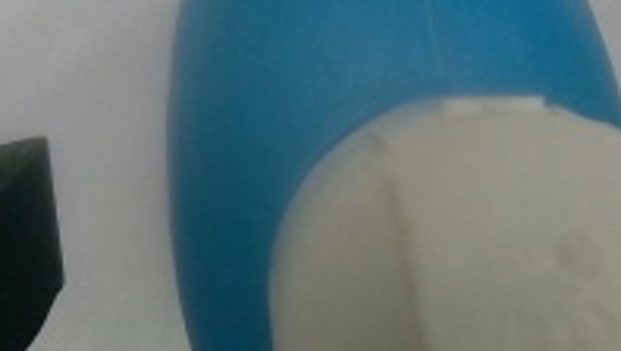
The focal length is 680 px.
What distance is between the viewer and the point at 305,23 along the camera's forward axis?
6.5 centimetres

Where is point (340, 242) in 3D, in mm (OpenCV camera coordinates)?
(2, 4, 46)

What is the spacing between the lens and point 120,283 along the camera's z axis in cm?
23.6

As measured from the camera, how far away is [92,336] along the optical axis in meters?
0.238

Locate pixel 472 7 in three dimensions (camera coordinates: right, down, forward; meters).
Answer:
(0.015, -0.016, 0.064)

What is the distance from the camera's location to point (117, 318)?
0.238m

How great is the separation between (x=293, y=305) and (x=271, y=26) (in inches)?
1.17

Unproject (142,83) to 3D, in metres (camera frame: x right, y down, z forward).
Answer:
(-0.057, -0.031, 0.226)

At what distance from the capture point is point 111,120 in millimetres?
227

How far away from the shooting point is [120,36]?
0.223m

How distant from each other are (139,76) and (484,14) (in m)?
0.178

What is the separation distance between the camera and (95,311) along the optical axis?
0.777 feet

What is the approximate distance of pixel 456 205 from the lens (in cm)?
4.3

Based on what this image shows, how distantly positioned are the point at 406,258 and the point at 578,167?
0.013 metres

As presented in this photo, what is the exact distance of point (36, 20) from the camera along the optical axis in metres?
0.218
